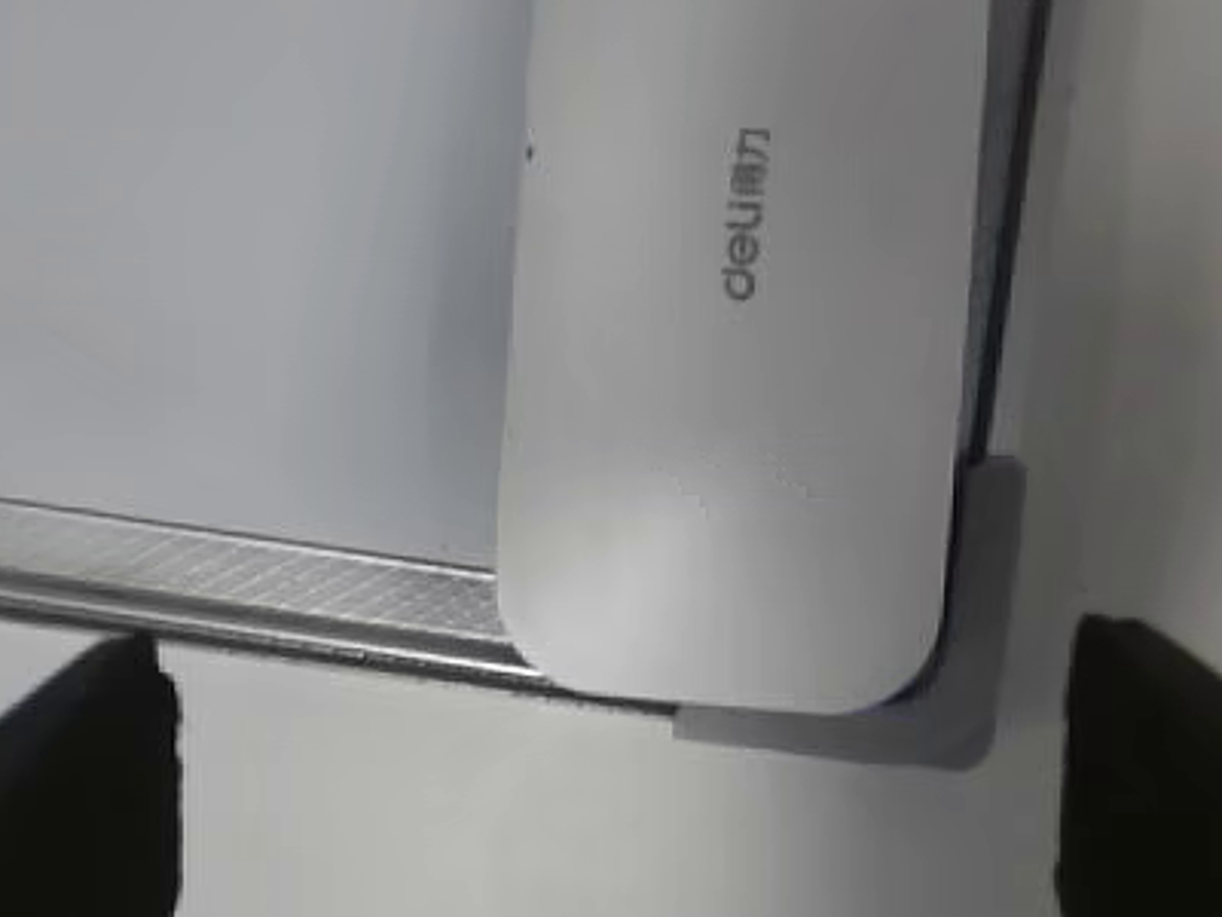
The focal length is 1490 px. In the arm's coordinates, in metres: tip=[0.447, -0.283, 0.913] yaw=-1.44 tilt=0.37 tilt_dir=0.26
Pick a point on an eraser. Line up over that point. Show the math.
Eraser: at (746, 230)
Going straight down, the gripper lands at: (637, 551)
Offset right in the image ≈ 0.016 m
Offset up in the image ≈ 0.047 m
Image right, in the arm's axes = (cos(yaw), sin(yaw)) = (cos(-1.44), sin(-1.44)) = (0.130, -0.991)
Image up, in the arm's axes = (-sin(yaw), cos(yaw)) = (0.991, 0.130)
Move = offset right × image right + offset up × image up = 0.016 × (0.130, -0.991) + 0.047 × (0.991, 0.130) = (0.049, -0.010) m
Target = tip + move = (0.447, -0.283) + (0.049, -0.010) = (0.496, -0.293) m
Distance to move = √(0.049² + (-0.010)²) = 0.050 m
Lined up already (within 0.02 m)? 0.050 ≥ 0.02, so no
